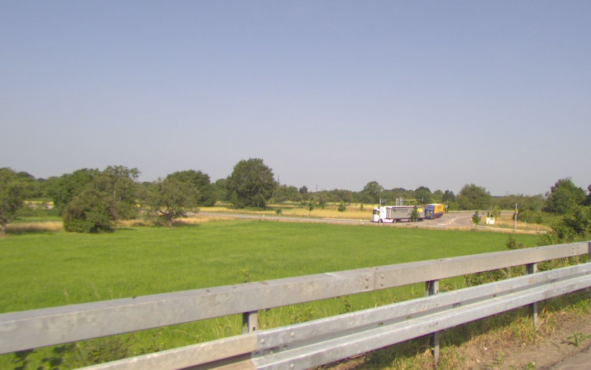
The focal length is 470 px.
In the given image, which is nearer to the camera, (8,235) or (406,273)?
(406,273)

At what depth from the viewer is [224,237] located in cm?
7128

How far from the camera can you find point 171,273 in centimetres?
4049

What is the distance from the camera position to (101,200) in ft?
265

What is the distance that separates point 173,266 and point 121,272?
16.3ft

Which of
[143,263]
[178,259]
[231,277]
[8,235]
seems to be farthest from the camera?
[8,235]

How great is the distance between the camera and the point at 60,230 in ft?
256

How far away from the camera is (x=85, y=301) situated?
28.9 m

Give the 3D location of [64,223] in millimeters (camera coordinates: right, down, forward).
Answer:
(-35897, 5906, 77715)

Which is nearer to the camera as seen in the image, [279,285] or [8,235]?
[279,285]

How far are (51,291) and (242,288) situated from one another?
39.6 ft

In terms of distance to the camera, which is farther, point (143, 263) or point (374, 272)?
point (143, 263)

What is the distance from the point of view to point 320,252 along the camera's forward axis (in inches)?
2225

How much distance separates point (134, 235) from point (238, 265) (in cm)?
3094

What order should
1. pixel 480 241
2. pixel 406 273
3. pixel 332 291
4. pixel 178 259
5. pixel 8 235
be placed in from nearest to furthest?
pixel 332 291, pixel 406 273, pixel 178 259, pixel 8 235, pixel 480 241

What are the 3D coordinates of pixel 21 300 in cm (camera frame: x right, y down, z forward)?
(-1594, 656, 2913)

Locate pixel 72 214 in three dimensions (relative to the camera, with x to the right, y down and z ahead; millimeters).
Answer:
(-35081, 4648, 78492)

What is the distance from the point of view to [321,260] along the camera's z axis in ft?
159

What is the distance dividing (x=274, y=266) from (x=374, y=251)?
61.0 ft

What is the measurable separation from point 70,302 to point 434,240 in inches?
2302

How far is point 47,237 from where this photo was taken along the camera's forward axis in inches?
2585

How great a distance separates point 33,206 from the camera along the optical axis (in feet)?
235

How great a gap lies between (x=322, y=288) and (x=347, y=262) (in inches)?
534
